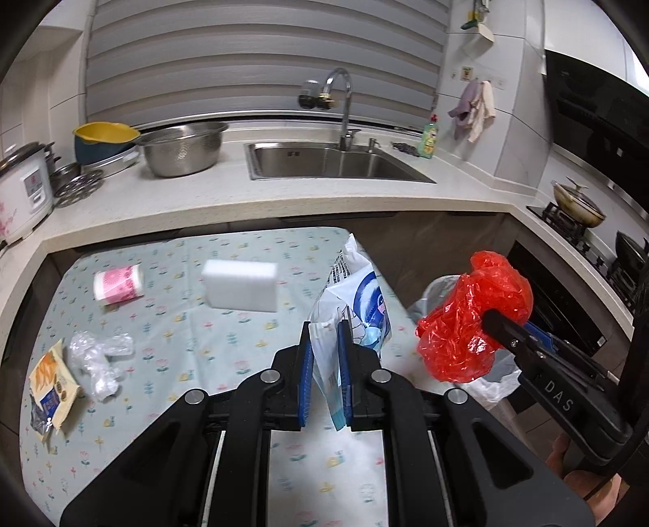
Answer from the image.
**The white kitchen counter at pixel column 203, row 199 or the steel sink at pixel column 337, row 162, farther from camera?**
the steel sink

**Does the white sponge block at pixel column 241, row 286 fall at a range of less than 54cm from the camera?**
yep

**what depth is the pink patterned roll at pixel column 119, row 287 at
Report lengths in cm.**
28.8cm

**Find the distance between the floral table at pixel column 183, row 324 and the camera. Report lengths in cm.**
30.4cm

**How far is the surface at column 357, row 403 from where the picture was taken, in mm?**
67mm

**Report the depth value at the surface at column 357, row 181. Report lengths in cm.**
61.6cm

